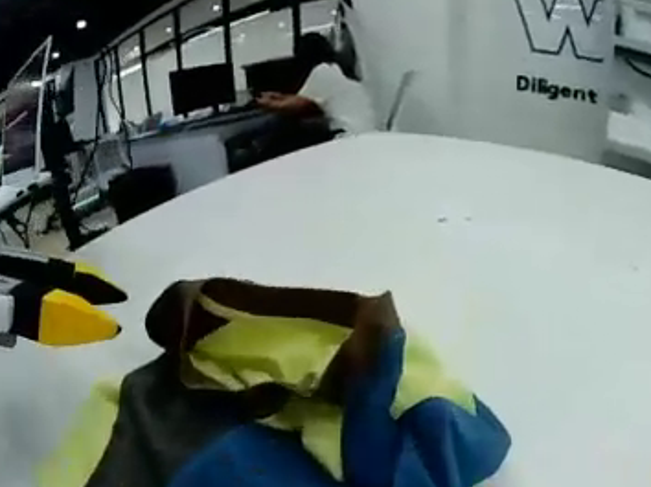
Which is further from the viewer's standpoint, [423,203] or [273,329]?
[423,203]

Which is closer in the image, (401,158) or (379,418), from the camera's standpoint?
(379,418)

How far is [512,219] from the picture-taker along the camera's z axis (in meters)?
0.439

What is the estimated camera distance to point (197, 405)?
0.586 ft

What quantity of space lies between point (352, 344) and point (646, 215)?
0.582 metres

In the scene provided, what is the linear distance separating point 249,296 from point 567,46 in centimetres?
259.6

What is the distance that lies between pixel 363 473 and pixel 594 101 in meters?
2.600

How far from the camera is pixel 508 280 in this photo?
0.312m

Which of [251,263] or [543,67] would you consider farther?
[543,67]

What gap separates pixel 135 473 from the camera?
0.161 m

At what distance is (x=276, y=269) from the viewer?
1.211 feet

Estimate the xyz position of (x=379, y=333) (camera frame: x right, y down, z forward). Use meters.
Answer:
(0.020, 0.034, 0.142)

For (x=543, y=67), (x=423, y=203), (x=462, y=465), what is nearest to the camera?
(x=462, y=465)

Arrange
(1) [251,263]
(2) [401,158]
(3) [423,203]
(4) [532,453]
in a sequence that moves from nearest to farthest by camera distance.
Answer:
1. (4) [532,453]
2. (1) [251,263]
3. (3) [423,203]
4. (2) [401,158]

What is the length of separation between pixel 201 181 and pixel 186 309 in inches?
87.61

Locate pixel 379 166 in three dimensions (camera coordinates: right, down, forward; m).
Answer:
(0.097, -0.146, 0.714)

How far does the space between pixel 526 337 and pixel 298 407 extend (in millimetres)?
171

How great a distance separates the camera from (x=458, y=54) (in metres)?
2.272

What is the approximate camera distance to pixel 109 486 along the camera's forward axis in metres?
0.156

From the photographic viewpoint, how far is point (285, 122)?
220.1 cm

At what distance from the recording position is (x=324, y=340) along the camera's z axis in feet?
0.607

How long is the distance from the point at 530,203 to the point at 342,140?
24.31 inches

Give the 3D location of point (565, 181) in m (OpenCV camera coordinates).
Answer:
(0.429, -0.137, 0.613)
